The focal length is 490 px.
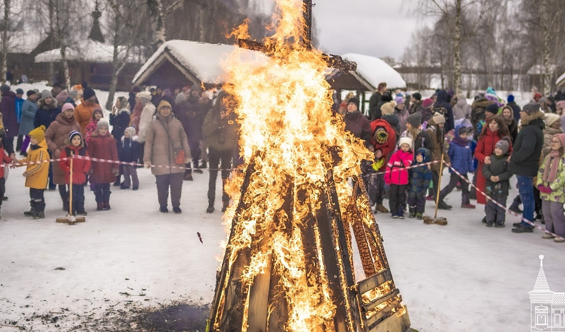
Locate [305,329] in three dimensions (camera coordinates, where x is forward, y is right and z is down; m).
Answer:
(3.85, 0.18, 1.28)

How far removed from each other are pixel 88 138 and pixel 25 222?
222 centimetres

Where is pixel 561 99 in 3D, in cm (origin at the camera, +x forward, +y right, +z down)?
(2167, 1207, -290)

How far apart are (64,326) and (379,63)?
18.6 meters

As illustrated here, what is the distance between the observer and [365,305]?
12.8 feet

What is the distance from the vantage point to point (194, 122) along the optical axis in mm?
12184

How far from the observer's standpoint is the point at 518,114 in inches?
658

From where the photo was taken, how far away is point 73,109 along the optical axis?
9221mm

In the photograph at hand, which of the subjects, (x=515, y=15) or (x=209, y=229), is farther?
(x=515, y=15)

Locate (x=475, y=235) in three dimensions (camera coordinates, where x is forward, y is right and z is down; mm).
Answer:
(8206, 3166, 1145)

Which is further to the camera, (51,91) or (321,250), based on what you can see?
(51,91)

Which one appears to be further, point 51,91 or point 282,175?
point 51,91

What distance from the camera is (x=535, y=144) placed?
811 centimetres

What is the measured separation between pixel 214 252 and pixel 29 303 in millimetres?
2528

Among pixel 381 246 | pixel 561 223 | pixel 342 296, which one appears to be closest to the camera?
pixel 342 296

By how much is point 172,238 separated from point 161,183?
6.20ft

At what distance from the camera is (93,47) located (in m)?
42.0

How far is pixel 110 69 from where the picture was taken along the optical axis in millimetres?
42311

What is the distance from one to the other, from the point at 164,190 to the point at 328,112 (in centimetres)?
575

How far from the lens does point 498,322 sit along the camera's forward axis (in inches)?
194

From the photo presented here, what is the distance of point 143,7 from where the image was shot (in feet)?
96.8

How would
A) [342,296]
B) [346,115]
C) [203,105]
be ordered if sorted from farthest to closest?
1. [203,105]
2. [346,115]
3. [342,296]

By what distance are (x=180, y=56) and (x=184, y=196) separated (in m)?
4.81
